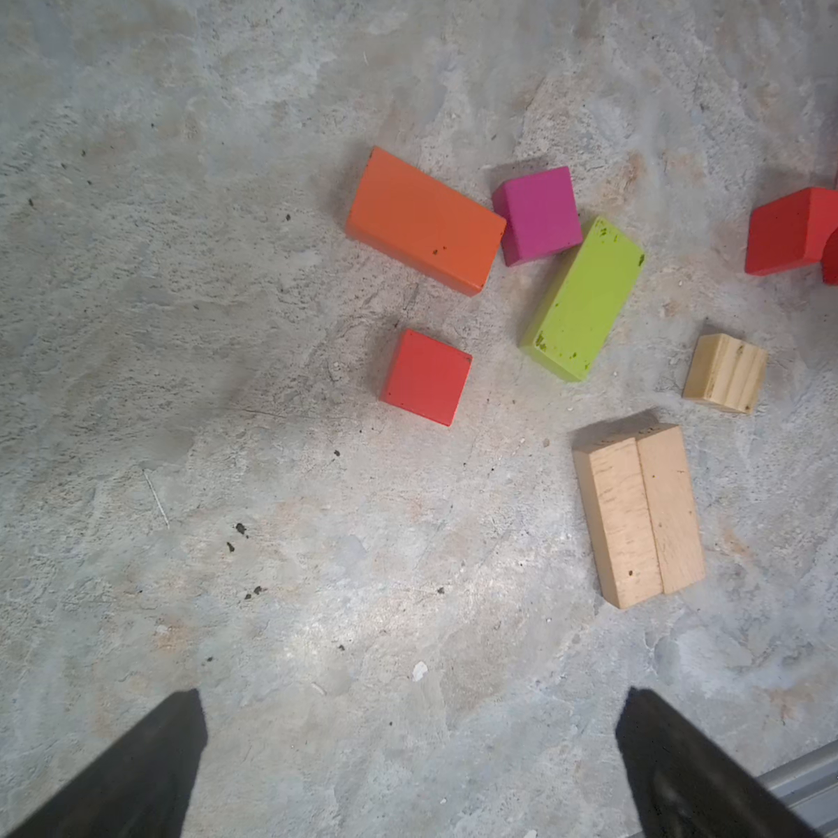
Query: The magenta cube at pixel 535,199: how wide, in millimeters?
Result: Somewhere near 31 mm.
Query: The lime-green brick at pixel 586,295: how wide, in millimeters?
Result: Somewhere near 32 mm.
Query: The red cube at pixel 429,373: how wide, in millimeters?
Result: Somewhere near 31 mm.
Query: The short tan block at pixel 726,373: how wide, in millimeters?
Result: Somewhere near 34 mm.
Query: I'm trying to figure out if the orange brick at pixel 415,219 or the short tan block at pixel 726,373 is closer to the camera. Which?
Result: It's the orange brick.
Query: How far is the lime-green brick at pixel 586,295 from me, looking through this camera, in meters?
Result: About 0.203 m.
